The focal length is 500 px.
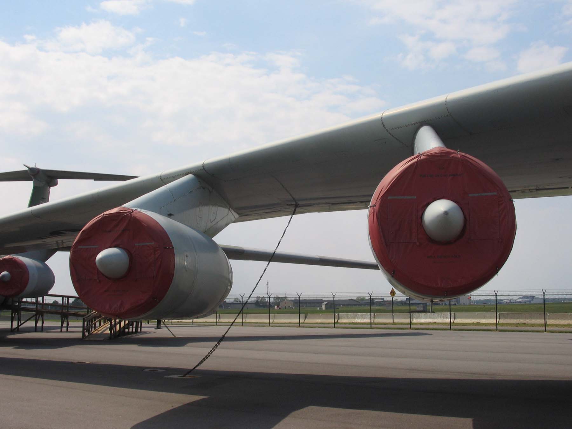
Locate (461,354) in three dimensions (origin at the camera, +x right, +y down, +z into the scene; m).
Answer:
(4.89, 3.90, 13.87)

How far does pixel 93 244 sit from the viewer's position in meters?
6.85

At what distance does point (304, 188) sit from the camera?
9.35 m

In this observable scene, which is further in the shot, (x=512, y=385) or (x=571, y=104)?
(x=512, y=385)

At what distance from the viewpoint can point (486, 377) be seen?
9953mm

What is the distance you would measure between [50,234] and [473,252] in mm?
10426

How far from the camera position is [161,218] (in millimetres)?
7105

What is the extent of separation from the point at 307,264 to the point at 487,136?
10666mm

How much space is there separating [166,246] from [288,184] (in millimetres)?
3103

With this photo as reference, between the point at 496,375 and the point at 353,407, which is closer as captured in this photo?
the point at 353,407

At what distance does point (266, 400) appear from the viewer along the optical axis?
25.5 ft

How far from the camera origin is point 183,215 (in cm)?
877

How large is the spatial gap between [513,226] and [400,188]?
3.95 ft

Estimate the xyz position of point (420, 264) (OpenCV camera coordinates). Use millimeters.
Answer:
(1400, 521, 5184)

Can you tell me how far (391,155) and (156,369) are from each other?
24.0 feet

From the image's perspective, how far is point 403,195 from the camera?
5297mm

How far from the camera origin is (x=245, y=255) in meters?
14.5

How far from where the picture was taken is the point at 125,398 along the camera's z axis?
791cm

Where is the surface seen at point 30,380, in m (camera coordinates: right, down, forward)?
(-5.01, 3.25, 9.77)

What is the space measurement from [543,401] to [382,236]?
14.7 feet

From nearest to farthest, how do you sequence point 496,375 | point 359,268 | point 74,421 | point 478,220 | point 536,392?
1. point 478,220
2. point 74,421
3. point 536,392
4. point 496,375
5. point 359,268

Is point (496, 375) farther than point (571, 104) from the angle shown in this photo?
Yes

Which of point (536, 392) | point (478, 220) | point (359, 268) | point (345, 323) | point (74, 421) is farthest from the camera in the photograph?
point (345, 323)
